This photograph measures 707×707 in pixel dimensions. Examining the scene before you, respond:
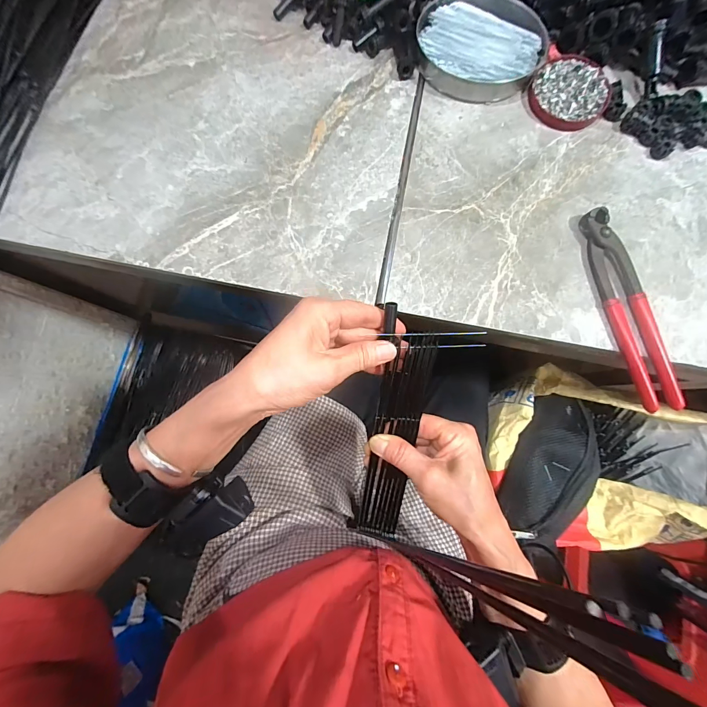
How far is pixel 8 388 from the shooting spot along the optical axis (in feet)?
2.185

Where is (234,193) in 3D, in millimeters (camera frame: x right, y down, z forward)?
(-124, -168, 352)

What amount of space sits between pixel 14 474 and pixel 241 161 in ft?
2.765

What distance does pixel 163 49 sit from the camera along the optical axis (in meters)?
0.375

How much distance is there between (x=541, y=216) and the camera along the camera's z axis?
1.147 feet

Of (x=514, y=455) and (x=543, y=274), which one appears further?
(x=514, y=455)

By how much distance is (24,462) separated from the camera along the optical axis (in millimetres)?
736

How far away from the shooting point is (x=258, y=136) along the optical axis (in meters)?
0.362

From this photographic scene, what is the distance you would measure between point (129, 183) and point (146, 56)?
15.4 cm

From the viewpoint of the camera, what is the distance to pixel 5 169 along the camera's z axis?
0.351 meters

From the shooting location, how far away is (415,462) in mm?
281

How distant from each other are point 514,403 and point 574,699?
0.356 metres

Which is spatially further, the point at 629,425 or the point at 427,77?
the point at 629,425

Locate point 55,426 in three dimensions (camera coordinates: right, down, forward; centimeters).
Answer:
(-70.6, 17.3, 79.7)

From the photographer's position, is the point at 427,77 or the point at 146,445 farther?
the point at 427,77

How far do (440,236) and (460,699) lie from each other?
1.203 feet

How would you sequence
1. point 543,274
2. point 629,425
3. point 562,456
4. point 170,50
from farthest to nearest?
point 629,425, point 562,456, point 170,50, point 543,274

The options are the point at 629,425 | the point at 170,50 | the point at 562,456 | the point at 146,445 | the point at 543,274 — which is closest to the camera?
the point at 146,445

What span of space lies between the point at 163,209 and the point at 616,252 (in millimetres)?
456

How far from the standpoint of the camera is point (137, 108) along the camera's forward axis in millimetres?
364

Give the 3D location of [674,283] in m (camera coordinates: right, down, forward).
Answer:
(0.324, -0.071, 0.339)

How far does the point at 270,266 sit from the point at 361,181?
133 mm

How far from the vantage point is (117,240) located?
1.124ft
